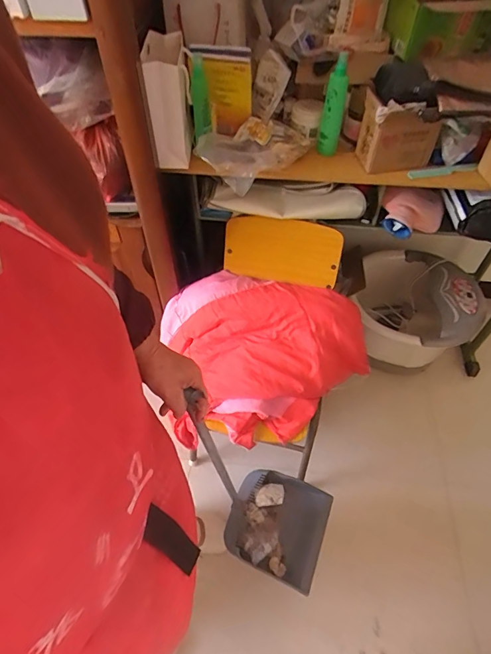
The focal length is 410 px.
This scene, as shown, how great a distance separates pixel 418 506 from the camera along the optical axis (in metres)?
1.245

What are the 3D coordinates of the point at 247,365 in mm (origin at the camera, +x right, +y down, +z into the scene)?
(6, 97, 1016)

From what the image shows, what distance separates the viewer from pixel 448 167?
897 millimetres

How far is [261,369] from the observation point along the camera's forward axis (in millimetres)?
1009

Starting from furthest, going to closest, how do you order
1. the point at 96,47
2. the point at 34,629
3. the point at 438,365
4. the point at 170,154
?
the point at 438,365 → the point at 170,154 → the point at 96,47 → the point at 34,629

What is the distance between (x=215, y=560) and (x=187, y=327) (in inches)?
25.31

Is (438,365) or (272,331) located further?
(438,365)

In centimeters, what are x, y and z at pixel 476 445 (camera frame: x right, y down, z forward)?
(86.9, 44.6, 153.5)

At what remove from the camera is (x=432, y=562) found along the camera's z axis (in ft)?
3.698

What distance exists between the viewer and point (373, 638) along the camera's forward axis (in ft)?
3.343

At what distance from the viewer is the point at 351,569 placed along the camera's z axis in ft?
3.689

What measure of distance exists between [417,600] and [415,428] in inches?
19.77

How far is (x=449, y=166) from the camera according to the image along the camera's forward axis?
89.9 cm

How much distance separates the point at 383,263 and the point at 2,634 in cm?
143.7

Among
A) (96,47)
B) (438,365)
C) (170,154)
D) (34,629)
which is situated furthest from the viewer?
(438,365)

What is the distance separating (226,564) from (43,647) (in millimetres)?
1031

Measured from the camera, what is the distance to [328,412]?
4.451ft

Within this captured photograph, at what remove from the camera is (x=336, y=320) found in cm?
103.2

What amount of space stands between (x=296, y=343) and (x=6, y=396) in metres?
0.900

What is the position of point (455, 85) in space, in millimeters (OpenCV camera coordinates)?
(384, -441, 745)

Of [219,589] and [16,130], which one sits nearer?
[16,130]

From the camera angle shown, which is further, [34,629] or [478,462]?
[478,462]

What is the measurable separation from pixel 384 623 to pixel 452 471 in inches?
28.56
